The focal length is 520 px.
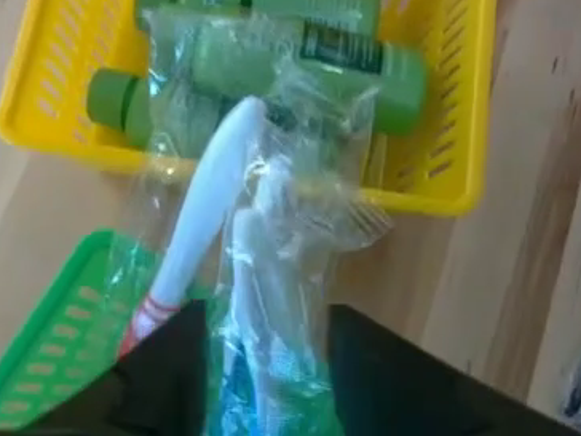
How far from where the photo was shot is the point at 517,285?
218 mm

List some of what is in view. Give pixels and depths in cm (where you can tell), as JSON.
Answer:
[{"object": "clear-wrapped white stick", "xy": [249, 249]}, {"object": "yellow basket", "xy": [67, 106], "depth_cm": 18.5}]

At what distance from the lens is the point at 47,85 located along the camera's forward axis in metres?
0.175

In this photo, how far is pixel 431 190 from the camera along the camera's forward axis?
0.182m

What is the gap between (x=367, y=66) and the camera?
0.595 ft

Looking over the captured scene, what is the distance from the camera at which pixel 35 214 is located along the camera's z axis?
206 mm

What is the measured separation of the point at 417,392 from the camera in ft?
0.230

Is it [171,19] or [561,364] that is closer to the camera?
[171,19]

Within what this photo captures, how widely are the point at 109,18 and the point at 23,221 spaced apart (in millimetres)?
92

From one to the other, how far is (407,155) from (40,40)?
13.9cm

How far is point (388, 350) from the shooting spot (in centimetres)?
8.3

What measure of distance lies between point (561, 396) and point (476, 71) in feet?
0.418

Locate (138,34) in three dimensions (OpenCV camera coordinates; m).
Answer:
(-0.066, -0.080, 0.221)

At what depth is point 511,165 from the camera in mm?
230

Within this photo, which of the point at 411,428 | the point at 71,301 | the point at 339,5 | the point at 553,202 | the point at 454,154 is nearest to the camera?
the point at 411,428

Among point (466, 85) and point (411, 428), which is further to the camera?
point (466, 85)

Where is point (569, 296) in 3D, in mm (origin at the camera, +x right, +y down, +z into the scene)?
(109, 31, 218)
